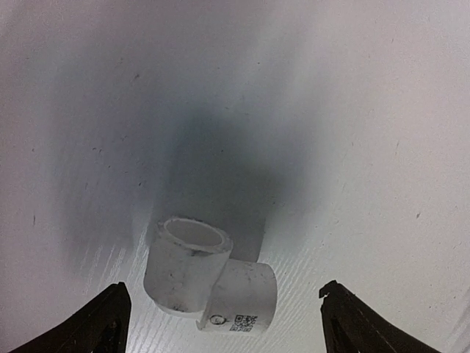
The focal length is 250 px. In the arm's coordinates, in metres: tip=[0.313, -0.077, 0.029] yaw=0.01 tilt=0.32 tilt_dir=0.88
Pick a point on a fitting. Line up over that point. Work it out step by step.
Fitting: pixel (209, 283)
Going straight down, the gripper lands at: (229, 298)
Offset right in the picture ≈ -0.008 m
Offset up in the picture ≈ 0.008 m
Picture right, in the arm's axes = (cos(yaw), sin(yaw)) = (cos(0.01), sin(0.01)) = (1.000, 0.010)
Picture up, in the arm's axes = (-sin(yaw), cos(yaw)) = (-0.010, 1.000)
Move = offset right * picture right + offset up * picture up = -0.008 * (1.000, 0.010) + 0.008 * (-0.010, 1.000) = (-0.008, 0.008) m
New position = tip + move = (0.313, -0.077) + (-0.008, 0.008) = (0.305, -0.069) m
Length of the move = sqrt((-0.008)^2 + 0.008^2) = 0.011 m
Already lined up (within 0.02 m)? 0.011 < 0.02, so yes
